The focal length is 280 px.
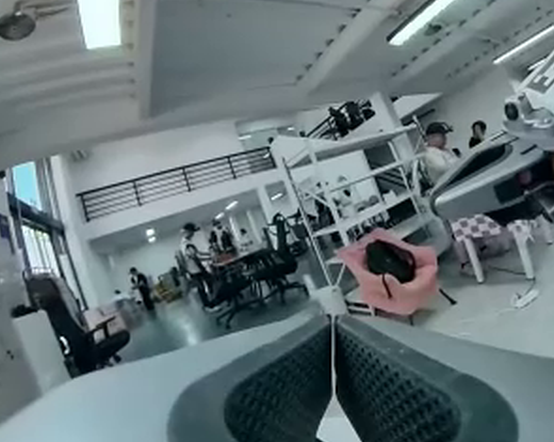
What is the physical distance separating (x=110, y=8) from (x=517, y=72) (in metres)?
7.684

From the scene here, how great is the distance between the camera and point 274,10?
2.333 m

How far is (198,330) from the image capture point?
15.357 feet

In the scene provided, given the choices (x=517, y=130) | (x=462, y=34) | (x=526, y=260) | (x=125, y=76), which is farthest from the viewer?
(x=462, y=34)

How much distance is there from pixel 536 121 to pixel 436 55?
17.699 feet

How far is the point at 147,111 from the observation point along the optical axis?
120.56 inches

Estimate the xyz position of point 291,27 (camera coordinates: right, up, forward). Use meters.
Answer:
(0.090, 2.094, 2.669)

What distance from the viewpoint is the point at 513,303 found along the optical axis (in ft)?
6.753

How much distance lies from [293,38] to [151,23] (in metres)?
1.721

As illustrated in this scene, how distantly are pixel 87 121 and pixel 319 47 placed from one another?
294.6cm

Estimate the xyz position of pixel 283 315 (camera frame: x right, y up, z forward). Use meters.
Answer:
(0.072, -1.320, 3.984)

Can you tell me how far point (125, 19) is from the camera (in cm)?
187.2

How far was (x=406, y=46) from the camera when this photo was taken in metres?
3.708

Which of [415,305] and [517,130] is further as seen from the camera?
[415,305]

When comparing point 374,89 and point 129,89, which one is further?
point 374,89

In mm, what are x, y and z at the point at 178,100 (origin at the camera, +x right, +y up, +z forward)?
(-1285, 1476, 3377)

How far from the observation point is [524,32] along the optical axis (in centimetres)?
380.3

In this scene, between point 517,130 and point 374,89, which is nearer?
point 517,130

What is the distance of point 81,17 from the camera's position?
4.248 ft

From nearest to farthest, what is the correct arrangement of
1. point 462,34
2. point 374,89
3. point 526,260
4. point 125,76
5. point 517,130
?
1. point 517,130
2. point 526,260
3. point 125,76
4. point 462,34
5. point 374,89

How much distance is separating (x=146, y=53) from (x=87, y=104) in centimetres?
124.9

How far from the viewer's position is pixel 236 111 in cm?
372.3

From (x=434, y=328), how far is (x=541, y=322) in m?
1.014
